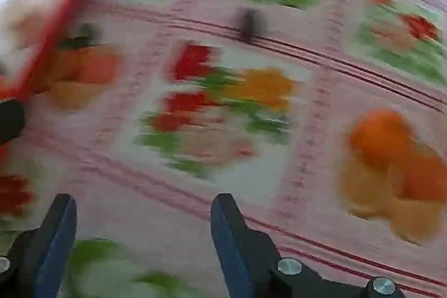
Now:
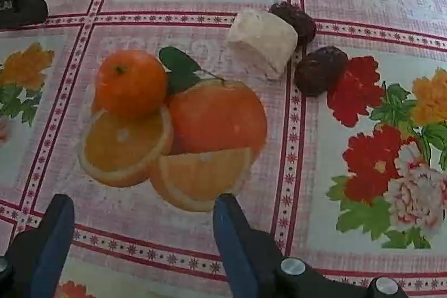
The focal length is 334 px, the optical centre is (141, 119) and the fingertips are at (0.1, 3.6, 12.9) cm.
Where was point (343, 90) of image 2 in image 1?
out of view
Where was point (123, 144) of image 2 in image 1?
[368, 185]
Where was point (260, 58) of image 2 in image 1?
out of view
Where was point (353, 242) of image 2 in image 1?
out of view
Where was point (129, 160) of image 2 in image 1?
[372, 198]
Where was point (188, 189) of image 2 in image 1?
[406, 226]
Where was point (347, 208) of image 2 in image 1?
out of view
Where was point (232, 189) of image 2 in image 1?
[431, 230]
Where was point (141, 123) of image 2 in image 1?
[381, 171]
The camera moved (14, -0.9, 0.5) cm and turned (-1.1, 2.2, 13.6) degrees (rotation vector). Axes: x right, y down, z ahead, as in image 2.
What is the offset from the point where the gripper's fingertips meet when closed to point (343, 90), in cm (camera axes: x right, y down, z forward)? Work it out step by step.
Match in image 1: out of view, so can't triangulate
Estimated depth ≈ 13.6 cm
Right of the camera ≈ 9.5 cm
Down from the camera ≈ -1.4 cm
From the fingertips = (right, down, depth) − fingertips = (9.5, -1.4, 13.6) − (0.1, 3.6, 12.9) = (9.4, -5.0, 0.7) cm
Would closing now pinch that exact spot? no
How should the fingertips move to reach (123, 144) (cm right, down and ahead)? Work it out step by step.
Match in image 1: (368, 185)
Lens distortion: too large to triangulate
Estimated depth ≈ 16.0 cm
Right of the camera = (x − centre x) × depth ÷ focal length = (123 − 141) × 16.0 ÷ 334 = -0.9 cm
Down from the camera = (y − centre y) × depth ÷ focal length = (144 − 119) × 16.0 ÷ 334 = 1.2 cm
From the fingertips = (right, down, depth) − fingertips = (-0.9, 1.2, 16.0) − (0.1, 3.6, 12.9) = (-1.0, -2.4, 3.1) cm
Would closing now pinch that exact spot? no
